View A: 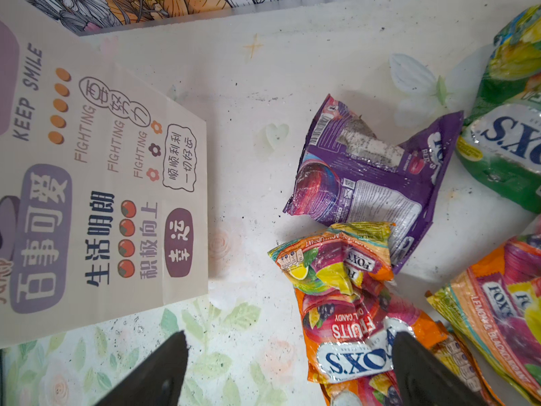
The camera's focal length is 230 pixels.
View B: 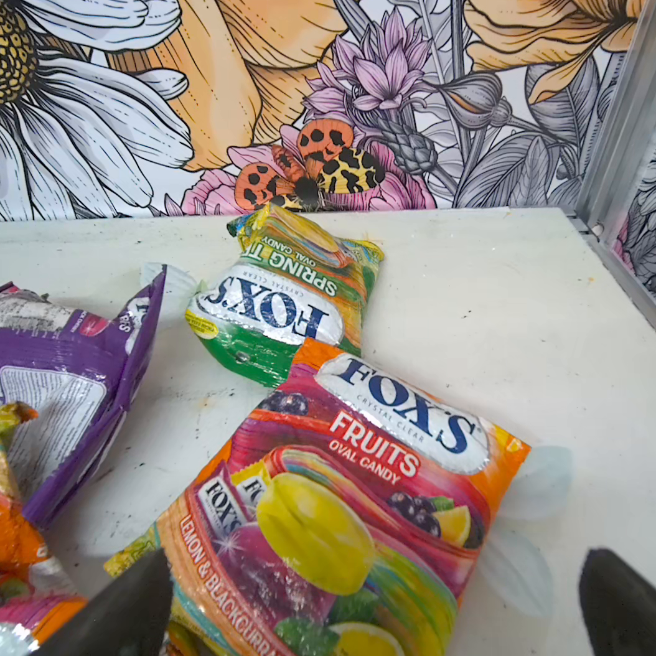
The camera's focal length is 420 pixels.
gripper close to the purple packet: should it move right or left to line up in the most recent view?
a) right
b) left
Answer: b
